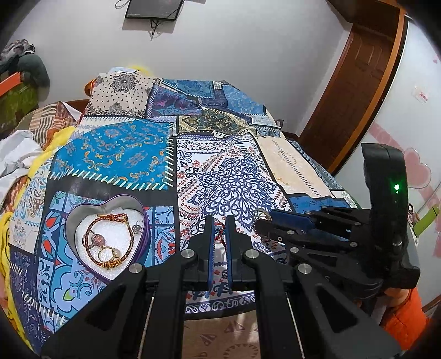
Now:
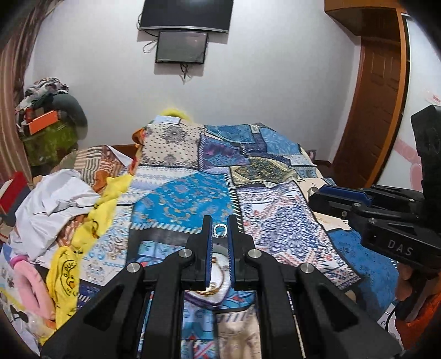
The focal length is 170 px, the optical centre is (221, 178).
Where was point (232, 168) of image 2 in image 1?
[180, 117]
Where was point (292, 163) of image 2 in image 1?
[253, 122]
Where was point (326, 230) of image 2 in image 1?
[286, 193]
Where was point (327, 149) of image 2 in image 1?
[295, 121]
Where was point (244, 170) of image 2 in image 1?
[193, 120]
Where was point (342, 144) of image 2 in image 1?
[312, 119]
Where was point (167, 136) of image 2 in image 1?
[116, 84]
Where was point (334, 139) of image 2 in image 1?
[305, 113]
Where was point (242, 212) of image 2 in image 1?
[178, 161]
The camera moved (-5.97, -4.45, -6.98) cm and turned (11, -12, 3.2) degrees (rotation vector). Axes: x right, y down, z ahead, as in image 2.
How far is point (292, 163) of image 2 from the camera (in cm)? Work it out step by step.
In image 1: (253, 122)
Lens distortion: too large to triangulate
Depth by eye ≈ 69.2 cm
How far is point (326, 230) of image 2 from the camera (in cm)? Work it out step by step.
In image 1: (286, 193)
Lens distortion: too large to triangulate
Depth by eye ≈ 28.4 cm
